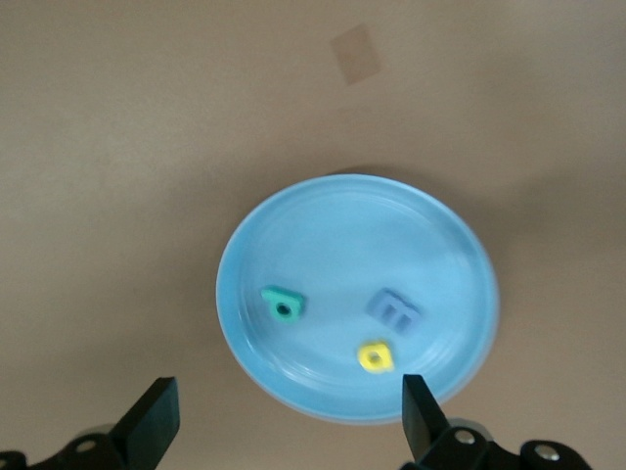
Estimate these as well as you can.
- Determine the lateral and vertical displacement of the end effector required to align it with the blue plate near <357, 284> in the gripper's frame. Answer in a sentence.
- For the TCP to aim directly at the blue plate near <357, 284>, the required in-plane correction is 4 cm right and 2 cm up.
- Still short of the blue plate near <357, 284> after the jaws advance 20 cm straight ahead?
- no
